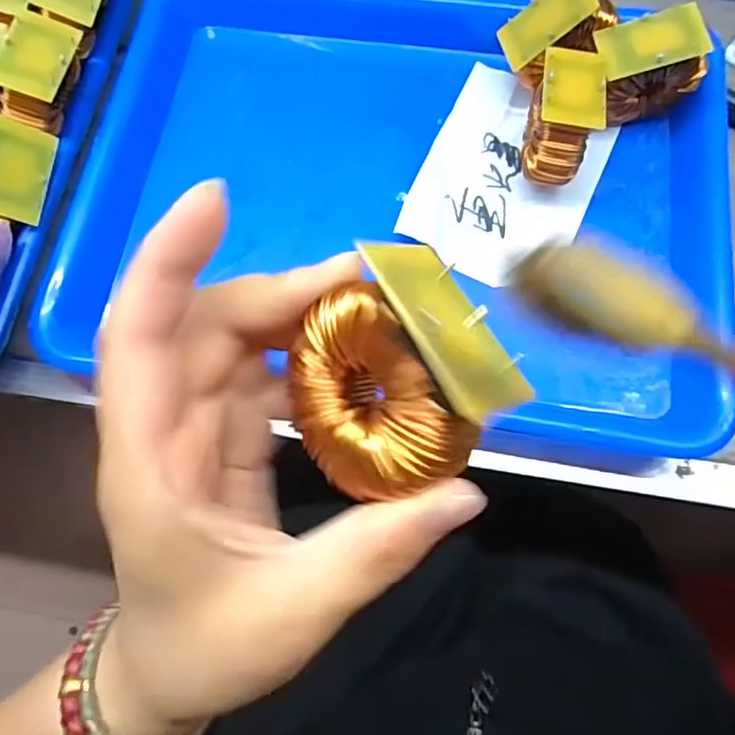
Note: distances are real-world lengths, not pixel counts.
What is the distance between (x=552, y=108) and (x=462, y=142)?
70 mm

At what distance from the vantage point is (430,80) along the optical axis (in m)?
0.33

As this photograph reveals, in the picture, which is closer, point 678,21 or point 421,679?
point 678,21

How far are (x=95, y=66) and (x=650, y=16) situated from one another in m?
0.30

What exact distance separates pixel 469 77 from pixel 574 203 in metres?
0.10

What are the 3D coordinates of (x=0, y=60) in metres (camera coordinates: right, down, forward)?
(-0.179, -0.152, 0.275)

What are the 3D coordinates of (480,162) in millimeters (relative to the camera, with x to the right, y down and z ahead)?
(65, -119, 315)

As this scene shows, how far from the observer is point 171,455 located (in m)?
0.14

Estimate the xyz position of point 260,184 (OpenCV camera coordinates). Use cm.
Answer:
(-6.0, -10.5, 31.6)

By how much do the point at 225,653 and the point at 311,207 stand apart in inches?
8.99

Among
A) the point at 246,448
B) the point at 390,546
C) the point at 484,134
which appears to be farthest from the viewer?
the point at 484,134

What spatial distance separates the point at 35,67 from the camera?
0.922ft

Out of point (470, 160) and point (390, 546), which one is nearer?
point (390, 546)

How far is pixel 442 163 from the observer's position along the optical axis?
31.2 centimetres

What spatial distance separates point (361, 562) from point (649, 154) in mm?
288

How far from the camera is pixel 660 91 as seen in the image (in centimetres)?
29.2

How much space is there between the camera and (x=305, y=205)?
0.31 meters

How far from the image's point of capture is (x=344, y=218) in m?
0.31

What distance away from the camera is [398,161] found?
32.0cm

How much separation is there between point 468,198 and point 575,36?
9.8 centimetres

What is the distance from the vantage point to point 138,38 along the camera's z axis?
318mm

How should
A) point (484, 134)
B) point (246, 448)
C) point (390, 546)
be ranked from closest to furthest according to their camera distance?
1. point (390, 546)
2. point (246, 448)
3. point (484, 134)

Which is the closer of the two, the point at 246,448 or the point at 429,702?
the point at 246,448
